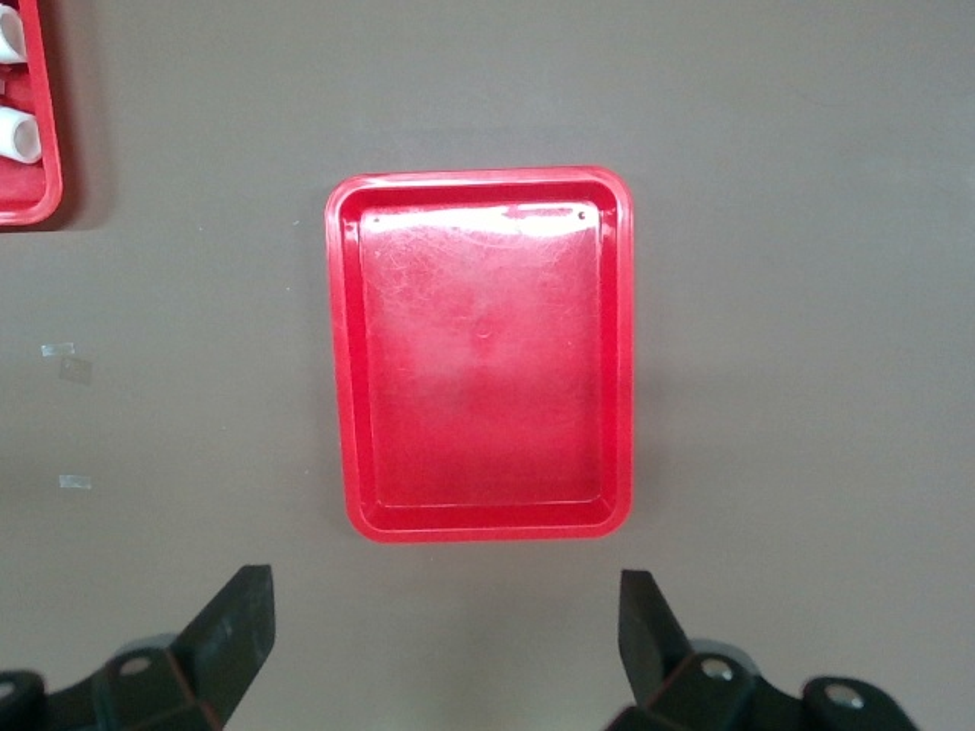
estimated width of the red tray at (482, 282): 26.2 cm.
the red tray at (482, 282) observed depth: 53.9 cm.
